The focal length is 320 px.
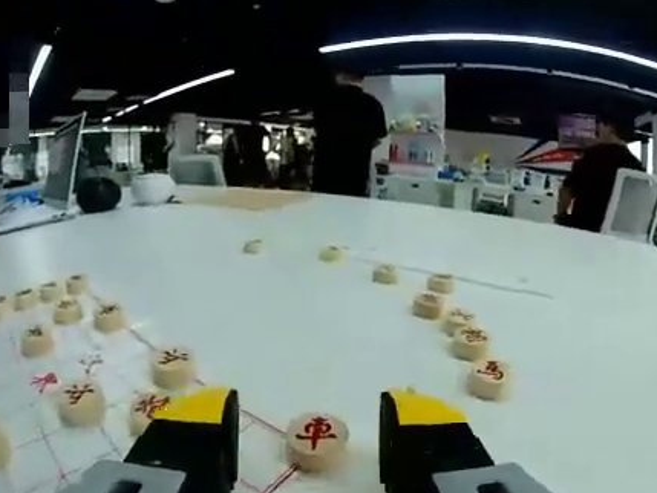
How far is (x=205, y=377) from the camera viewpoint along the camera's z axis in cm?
16.7

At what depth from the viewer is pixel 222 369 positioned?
17.6 centimetres

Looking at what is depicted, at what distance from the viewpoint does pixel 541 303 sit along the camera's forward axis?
27.1 cm

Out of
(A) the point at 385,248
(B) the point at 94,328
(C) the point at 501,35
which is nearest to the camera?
(B) the point at 94,328

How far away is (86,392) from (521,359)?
264mm

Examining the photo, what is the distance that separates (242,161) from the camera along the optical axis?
4732 mm

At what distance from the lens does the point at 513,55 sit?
3.616m

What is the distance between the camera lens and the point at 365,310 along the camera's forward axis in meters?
0.267

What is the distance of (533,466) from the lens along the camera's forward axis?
0.101 m

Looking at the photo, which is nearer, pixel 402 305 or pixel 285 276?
pixel 402 305

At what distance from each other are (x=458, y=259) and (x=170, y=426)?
40.1 centimetres

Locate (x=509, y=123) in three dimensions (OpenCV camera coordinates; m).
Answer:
(2.936, -1.955, 4.366)

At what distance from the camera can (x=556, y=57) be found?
322.5cm

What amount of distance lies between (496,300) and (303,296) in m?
0.186

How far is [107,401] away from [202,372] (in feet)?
0.200

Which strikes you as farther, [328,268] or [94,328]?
[328,268]

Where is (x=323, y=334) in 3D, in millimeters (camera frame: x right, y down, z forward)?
(-3, 63, 225)
